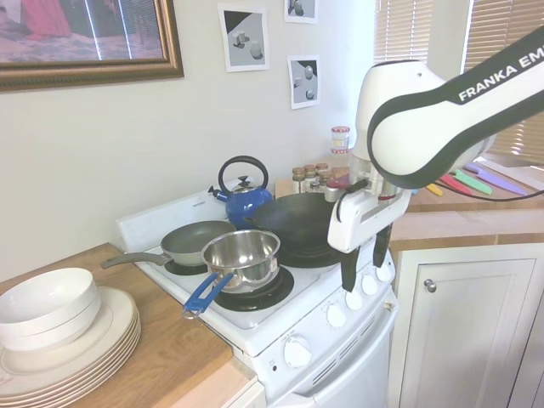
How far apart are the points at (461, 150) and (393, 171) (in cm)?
6.8
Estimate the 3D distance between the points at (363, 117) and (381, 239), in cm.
23.6
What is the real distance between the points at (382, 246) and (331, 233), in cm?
16.0
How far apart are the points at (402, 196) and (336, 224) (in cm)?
16.2
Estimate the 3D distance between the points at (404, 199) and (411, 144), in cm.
26.1
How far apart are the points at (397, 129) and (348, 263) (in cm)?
26.4
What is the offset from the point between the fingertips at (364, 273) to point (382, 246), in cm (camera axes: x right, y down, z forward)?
3.4, -4.7, 0.3
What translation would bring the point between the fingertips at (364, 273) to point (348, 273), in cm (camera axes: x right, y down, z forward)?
-3.7, -0.9, -4.4
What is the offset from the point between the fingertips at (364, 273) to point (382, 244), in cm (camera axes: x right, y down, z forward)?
3.3, -5.2, 0.2
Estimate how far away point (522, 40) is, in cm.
27.6
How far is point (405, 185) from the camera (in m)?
0.380
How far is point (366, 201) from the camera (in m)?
0.483
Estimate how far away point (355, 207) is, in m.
0.467
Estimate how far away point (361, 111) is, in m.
0.470
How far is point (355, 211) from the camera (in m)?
0.469
